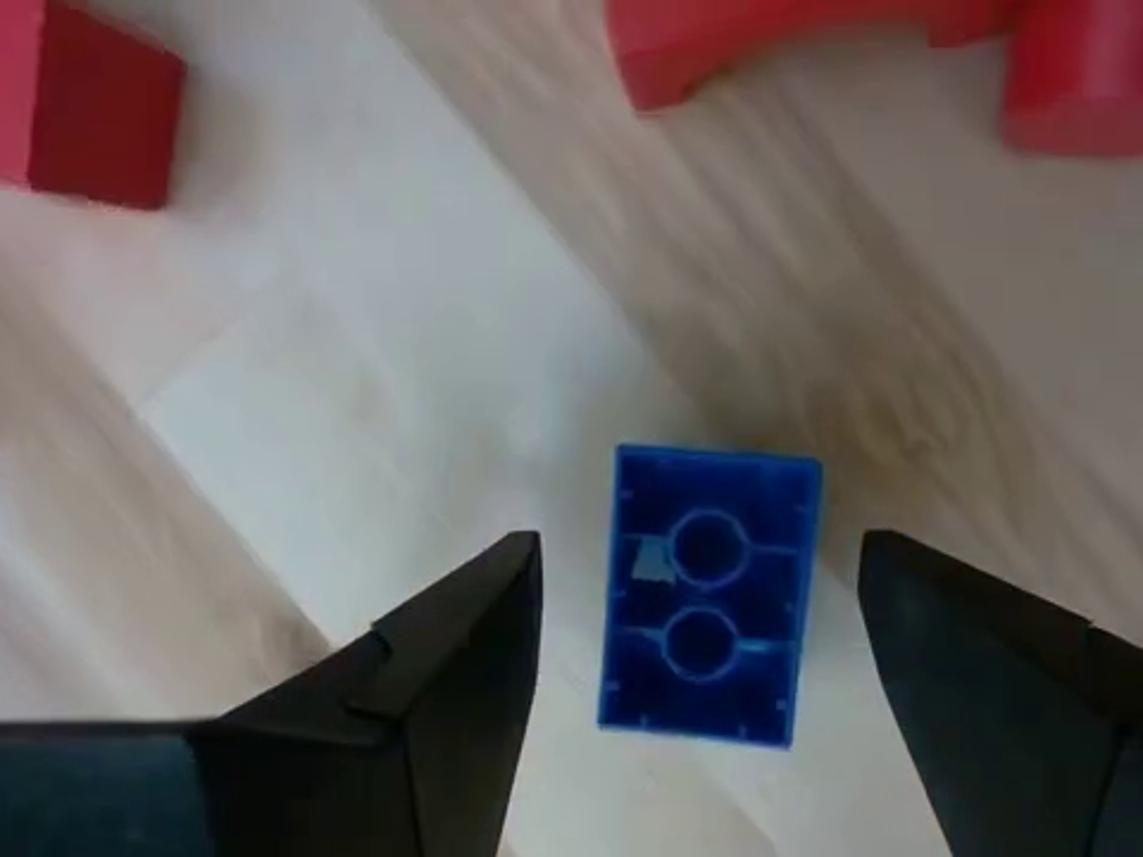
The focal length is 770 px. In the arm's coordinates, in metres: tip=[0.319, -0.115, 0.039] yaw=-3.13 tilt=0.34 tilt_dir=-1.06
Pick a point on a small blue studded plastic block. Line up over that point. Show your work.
Small blue studded plastic block: pixel (713, 515)
Spot straight below the gripper: (705, 552)
Offset right in the picture: about 0.001 m
Offset up in the picture: about 0.006 m
Picture right, in the arm's axes = (cos(yaw), sin(yaw)) = (cos(-3.13), sin(-3.13)) = (-1.000, -0.012)
Picture up, in the arm's axes = (-sin(yaw), cos(yaw)) = (0.012, -1.000)
Move = offset right * picture right + offset up * picture up = 0.001 * (-1.000, -0.012) + 0.006 * (0.012, -1.000) = (-0.001, -0.006) m
Target = tip + move = (0.319, -0.115) + (-0.001, -0.006) = (0.318, -0.121) m
Length of the move = sqrt((-0.001)^2 + (-0.006)^2) = 0.006 m
Lined up before moving (within 0.02 m)? 0.006 < 0.02, so yes
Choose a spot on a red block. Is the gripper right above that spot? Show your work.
Red block: pixel (15, 94)
Spot straight below the gripper: (705, 552)
Offset right in the picture: about -0.101 m
Offset up in the picture: about 0.071 m
Picture right, in the arm's axes = (cos(yaw), sin(yaw)) = (cos(-3.13), sin(-3.13)) = (-1.000, -0.012)
Picture up, in the arm's axes = (-sin(yaw), cos(yaw)) = (0.012, -1.000)
Move = offset right * picture right + offset up * picture up = -0.101 * (-1.000, -0.012) + 0.071 * (0.012, -1.000) = (0.102, -0.070) m
Target = tip + move = (0.319, -0.115) + (0.102, -0.070) = (0.421, -0.185) m
Length of the move = sqrt(0.102^2 + (-0.070)^2) = 0.124 m
Lined up (within 0.02 m)? 0.124 >= 0.02, so no
